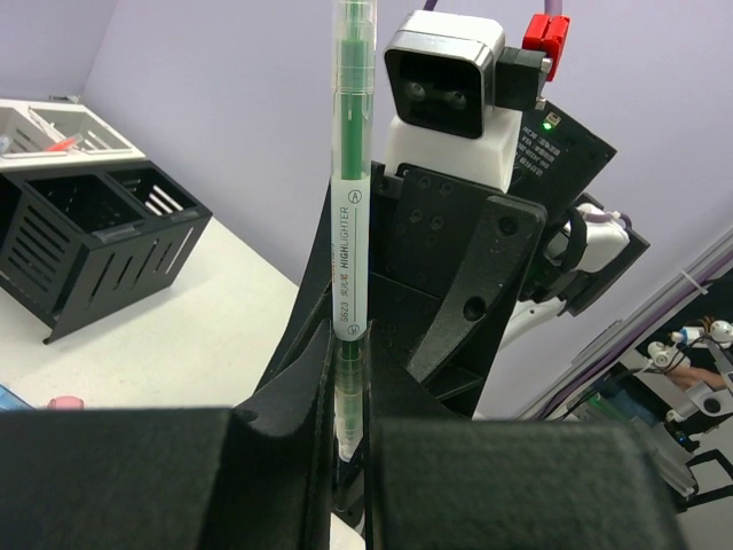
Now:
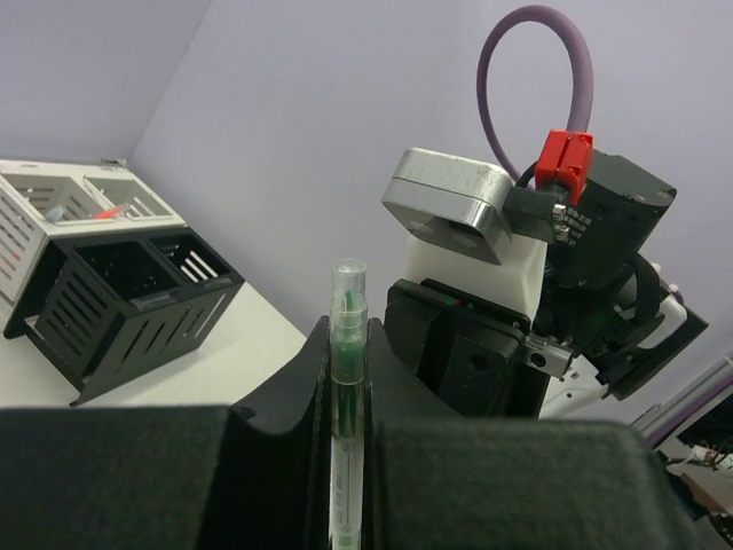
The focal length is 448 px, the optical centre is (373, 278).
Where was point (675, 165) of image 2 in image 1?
[642, 83]
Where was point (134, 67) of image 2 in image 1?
out of view
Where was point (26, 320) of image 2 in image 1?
out of view
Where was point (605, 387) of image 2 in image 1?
[563, 304]
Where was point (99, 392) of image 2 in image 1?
[71, 329]
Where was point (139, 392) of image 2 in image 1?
[113, 328]
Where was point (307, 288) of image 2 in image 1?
[279, 224]
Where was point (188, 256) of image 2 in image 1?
[151, 191]
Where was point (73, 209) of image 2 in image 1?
[22, 142]
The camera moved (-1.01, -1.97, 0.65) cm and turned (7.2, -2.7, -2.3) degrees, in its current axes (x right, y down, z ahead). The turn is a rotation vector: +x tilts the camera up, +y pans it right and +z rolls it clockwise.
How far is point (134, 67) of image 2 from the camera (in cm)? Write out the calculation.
Match in image 1: out of view, so can't triangulate
Depth ≈ 77.1 cm
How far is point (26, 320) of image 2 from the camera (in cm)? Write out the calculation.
Match in image 1: out of view, so can't triangulate
Depth ≈ 44.9 cm
